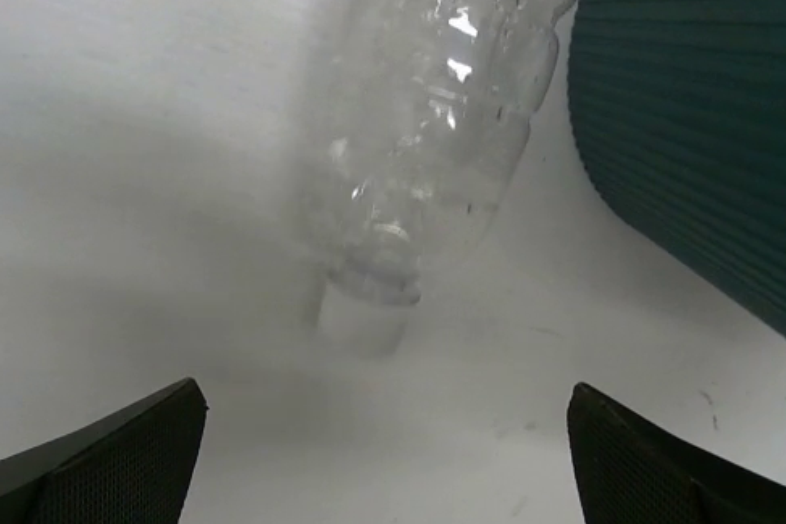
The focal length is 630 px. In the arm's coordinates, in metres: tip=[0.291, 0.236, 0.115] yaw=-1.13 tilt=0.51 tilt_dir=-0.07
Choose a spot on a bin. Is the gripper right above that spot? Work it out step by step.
Bin: pixel (765, 124)
Spot straight below the gripper: (322, 257)
Gap right in the picture ≈ 0.085 m
Gap up in the picture ≈ 0.061 m
Picture right, in the arm's axes = (cos(yaw), sin(yaw)) = (cos(-1.13), sin(-1.13)) = (0.427, -0.904)
Picture up, in the arm's axes = (-sin(yaw), cos(yaw)) = (0.904, 0.427)
Move = gap right × picture right + gap up × picture up = 0.085 × (0.427, -0.904) + 0.061 × (0.904, 0.427) = (0.091, -0.051) m
Goal = tip + move = (0.291, 0.236) + (0.091, -0.051) = (0.382, 0.185) m
Distance to move = √(0.091² + (-0.051)²) = 0.104 m
Lined up (within 0.02 m)? 0.104 ≥ 0.02, so no
